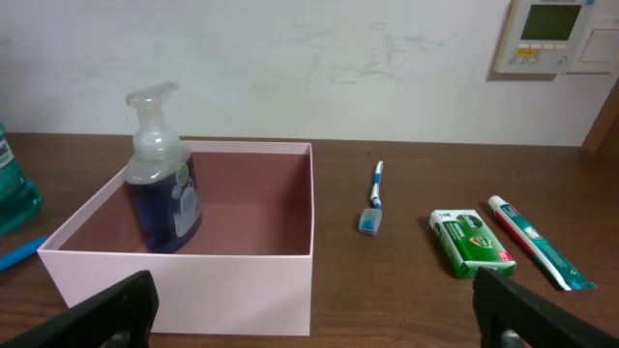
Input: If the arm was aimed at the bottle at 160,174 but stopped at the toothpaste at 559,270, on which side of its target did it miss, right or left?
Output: right
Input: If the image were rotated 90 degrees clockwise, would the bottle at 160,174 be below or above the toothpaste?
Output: above
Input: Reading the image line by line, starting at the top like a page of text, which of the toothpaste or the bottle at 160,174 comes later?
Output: the toothpaste
